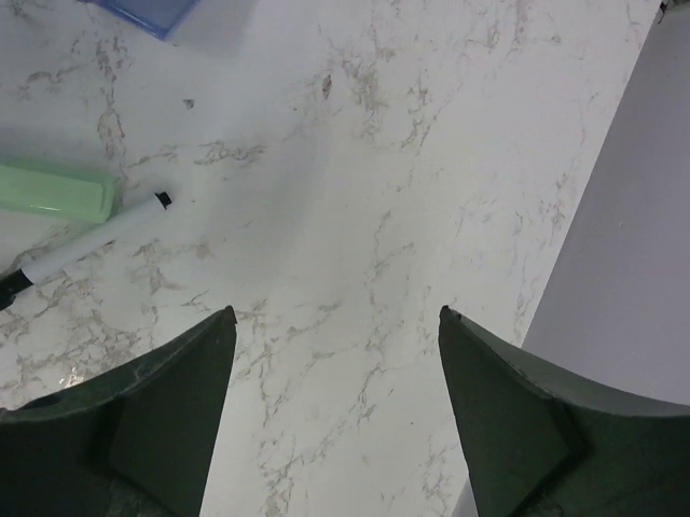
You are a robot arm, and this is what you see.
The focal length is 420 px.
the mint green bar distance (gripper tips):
14.9 centimetres
